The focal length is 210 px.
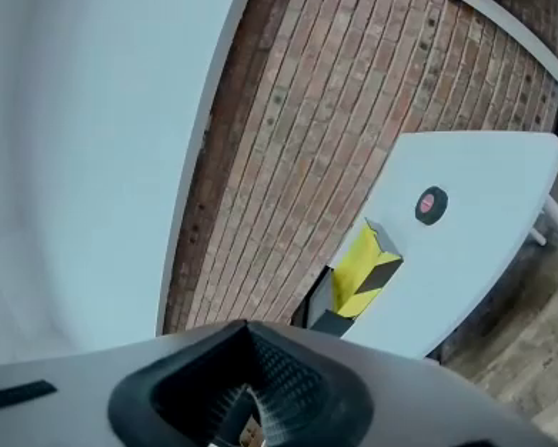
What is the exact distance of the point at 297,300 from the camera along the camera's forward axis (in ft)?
3.204

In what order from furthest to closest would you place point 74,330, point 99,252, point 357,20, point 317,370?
point 74,330, point 99,252, point 357,20, point 317,370

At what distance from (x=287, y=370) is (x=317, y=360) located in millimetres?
15

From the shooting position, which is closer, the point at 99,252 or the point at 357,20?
the point at 357,20

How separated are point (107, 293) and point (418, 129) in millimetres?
1809

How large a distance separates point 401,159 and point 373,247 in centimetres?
27.5

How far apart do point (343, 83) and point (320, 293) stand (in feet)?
2.205

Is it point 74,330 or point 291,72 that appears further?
point 74,330

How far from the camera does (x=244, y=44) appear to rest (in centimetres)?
62.2

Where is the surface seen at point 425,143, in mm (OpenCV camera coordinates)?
(368, -190, 466)

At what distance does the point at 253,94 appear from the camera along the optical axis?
27.18 inches

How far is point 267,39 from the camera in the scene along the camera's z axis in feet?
1.987

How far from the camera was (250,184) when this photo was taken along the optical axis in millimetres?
820

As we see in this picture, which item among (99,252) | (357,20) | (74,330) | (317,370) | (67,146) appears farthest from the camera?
(74,330)

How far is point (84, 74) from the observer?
60.6cm

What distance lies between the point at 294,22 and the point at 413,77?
0.442m

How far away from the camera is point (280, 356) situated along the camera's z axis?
83 millimetres

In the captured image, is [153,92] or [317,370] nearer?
[317,370]

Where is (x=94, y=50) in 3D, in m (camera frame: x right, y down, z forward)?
(-0.775, -0.746, 0.559)

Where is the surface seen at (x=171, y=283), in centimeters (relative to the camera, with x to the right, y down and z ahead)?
(-60.2, 35.1, 111.5)

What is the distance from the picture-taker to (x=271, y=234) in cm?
88.1

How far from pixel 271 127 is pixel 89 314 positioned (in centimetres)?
199.2

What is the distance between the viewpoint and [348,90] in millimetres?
635
